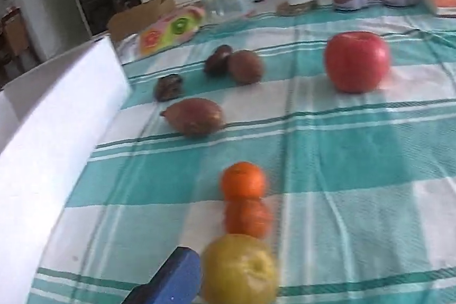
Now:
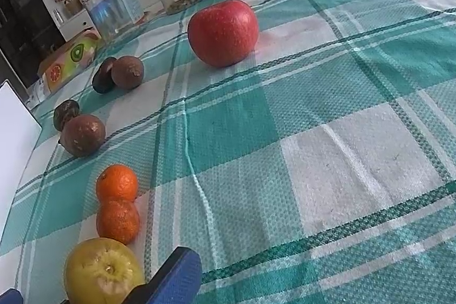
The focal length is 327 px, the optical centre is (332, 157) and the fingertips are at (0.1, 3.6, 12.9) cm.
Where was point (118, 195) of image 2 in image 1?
[253, 195]
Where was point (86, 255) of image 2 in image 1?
[235, 251]
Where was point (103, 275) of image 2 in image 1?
[251, 273]
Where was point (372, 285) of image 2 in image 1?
out of view
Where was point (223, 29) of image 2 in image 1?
[361, 60]
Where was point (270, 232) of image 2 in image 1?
[402, 261]
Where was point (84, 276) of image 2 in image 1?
[234, 271]
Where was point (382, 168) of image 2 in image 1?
out of view
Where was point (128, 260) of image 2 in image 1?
[270, 261]
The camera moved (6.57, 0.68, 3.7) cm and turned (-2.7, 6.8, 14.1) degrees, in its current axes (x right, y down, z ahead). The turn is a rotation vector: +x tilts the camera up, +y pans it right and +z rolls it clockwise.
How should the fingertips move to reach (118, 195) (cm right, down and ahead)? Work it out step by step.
Match in image 1: (253, 195)
Lens distortion: too large to triangulate
Depth ~ 18.8 cm
Right of the camera ~ -14.6 cm
Down from the camera ~ 2.7 cm
Offset = (right, down, depth) - fingertips = (-14.6, 2.7, 18.8) - (0.1, 3.6, 12.9) = (-14.7, -0.9, 5.9) cm
If I closed now, would that point be between the fingertips? no
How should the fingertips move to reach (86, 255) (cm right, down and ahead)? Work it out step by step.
Match in image 1: (235, 251)
Lens distortion: too large to triangulate
Depth ~ 12.4 cm
Right of the camera ~ -12.4 cm
Down from the camera ~ 4.9 cm
Offset = (right, down, depth) - fingertips = (-12.4, 4.9, 12.4) - (0.1, 3.6, 12.9) = (-12.5, 1.3, -0.5) cm
If I closed now, would that point be between the fingertips? no
